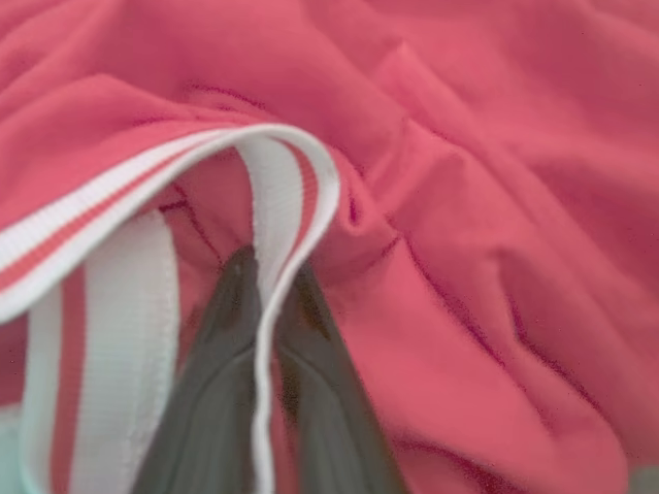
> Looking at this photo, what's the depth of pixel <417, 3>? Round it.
13 cm
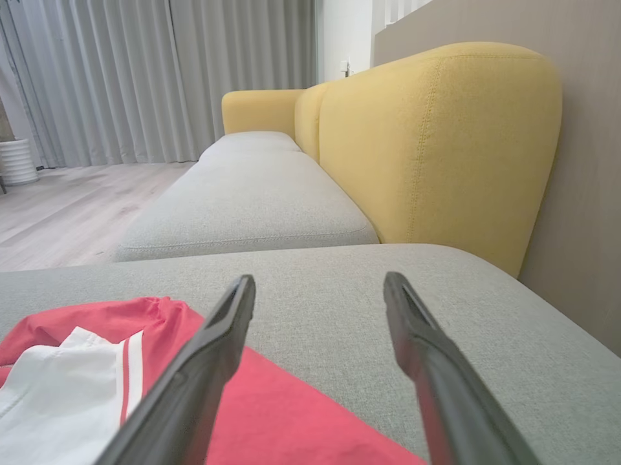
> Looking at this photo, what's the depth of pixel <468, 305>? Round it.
34 cm
